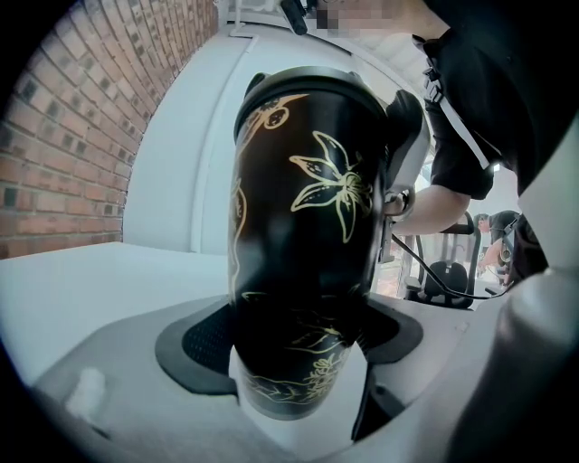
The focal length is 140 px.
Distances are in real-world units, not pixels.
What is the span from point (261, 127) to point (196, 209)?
1.807ft

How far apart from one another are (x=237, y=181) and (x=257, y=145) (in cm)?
2.2

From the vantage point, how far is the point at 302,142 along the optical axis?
0.180 ft

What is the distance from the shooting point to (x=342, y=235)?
60mm

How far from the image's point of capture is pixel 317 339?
6.2cm

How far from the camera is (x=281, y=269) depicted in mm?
60

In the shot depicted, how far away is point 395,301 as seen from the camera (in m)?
0.074

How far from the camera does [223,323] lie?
7.8 cm

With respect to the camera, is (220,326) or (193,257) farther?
(193,257)

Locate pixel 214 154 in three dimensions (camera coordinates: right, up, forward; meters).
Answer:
(-0.327, 0.320, 0.497)

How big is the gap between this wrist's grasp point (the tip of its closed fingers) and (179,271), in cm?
43.8

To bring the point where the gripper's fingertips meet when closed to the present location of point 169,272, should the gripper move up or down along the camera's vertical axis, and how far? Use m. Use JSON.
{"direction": "down", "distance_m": 0.083}

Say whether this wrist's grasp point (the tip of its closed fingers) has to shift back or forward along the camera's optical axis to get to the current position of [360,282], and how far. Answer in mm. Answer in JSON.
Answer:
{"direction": "back", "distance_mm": 42}

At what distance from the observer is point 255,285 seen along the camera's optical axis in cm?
6.4

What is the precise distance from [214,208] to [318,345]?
1.875 feet

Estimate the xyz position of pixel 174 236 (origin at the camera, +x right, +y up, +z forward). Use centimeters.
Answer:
(-47.4, -3.0, 45.4)

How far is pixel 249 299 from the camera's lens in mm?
66

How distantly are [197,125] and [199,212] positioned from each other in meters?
0.416

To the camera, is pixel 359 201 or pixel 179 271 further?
pixel 179 271

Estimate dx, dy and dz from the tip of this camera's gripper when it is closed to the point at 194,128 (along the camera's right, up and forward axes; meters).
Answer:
(-0.448, 0.508, 0.348)

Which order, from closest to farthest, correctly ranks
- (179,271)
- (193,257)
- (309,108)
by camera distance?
(309,108), (179,271), (193,257)

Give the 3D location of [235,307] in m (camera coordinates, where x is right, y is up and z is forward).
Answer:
(-0.034, -0.048, 0.073)

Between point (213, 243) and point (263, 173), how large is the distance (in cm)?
55.0

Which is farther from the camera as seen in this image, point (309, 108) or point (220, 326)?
point (220, 326)

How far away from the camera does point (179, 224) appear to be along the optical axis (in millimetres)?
460

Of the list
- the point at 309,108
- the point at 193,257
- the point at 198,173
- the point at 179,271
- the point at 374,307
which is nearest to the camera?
the point at 309,108
